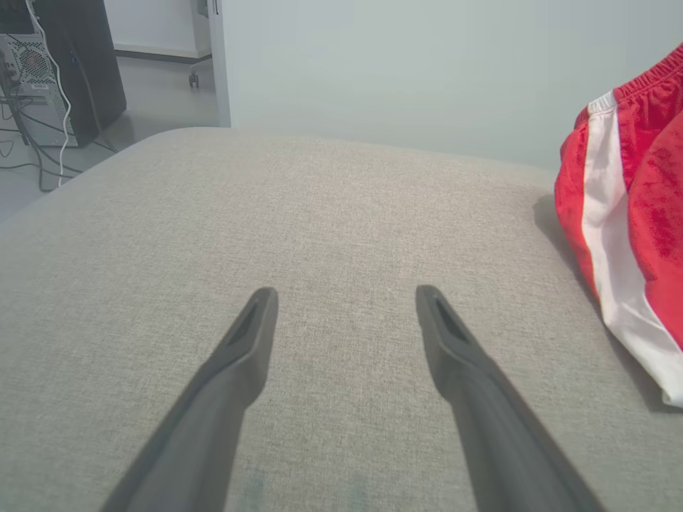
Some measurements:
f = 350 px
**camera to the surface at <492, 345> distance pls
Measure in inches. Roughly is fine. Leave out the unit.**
8

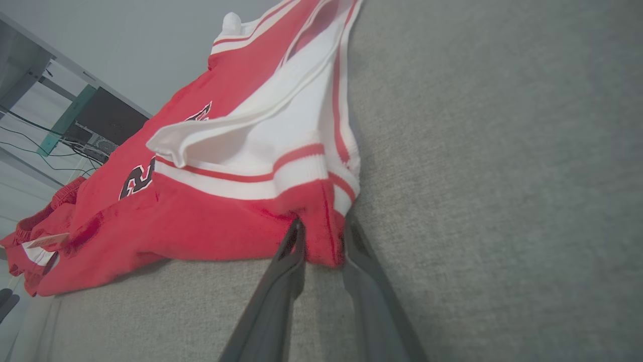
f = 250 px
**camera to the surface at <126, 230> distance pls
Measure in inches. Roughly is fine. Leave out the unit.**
7

